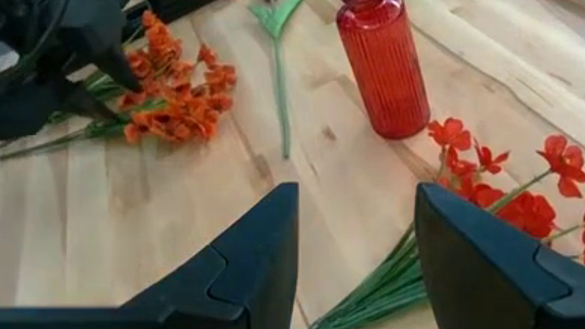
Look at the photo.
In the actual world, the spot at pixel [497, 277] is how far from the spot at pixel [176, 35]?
63.0 cm
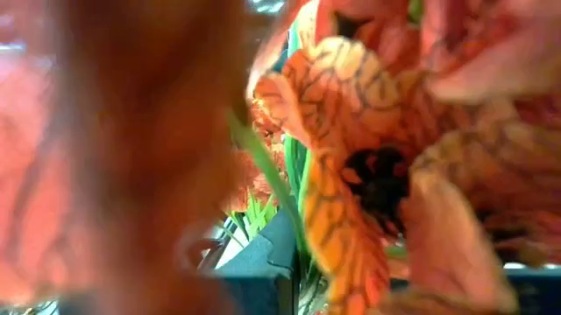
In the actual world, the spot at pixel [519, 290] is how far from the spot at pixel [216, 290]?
3.8 cm
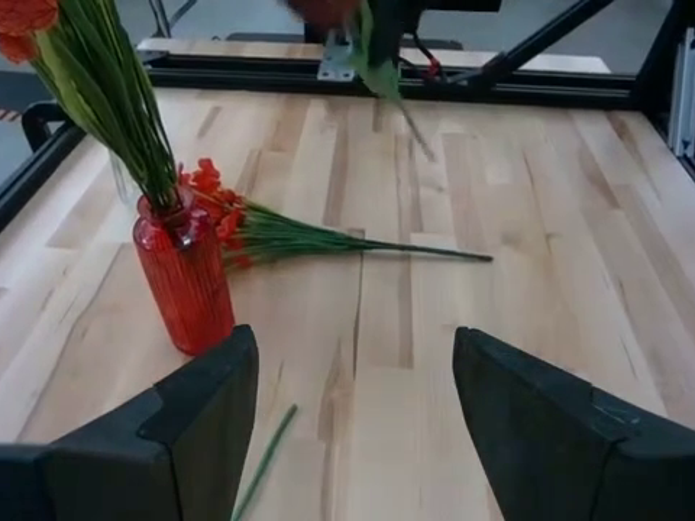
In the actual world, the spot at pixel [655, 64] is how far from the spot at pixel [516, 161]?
24.1 cm
